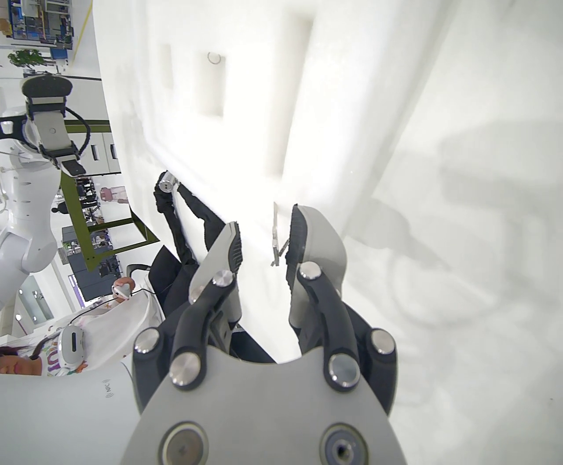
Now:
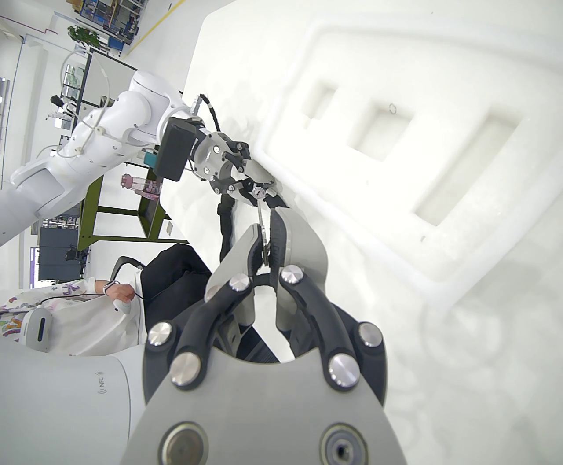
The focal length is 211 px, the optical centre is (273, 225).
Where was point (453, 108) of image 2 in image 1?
[258, 27]
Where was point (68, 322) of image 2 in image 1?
[97, 331]
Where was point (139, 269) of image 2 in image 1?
[147, 271]
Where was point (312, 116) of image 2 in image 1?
[172, 86]
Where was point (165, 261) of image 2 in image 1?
[163, 259]
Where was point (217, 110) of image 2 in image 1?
[128, 102]
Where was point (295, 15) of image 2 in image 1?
out of view
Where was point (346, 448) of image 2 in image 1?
on the gripper
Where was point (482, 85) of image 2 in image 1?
out of view
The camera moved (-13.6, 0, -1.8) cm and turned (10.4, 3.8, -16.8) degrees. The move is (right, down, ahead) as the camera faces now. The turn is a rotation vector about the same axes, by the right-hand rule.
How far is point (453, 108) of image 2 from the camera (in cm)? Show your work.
Match in image 1: (258, 27)
Lens distortion: too large to triangulate
Estimated depth ≈ 16.2 cm
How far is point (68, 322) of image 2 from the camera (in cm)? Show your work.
Match in image 1: (97, 331)
Lens distortion: too large to triangulate
Estimated depth ≈ 67.1 cm
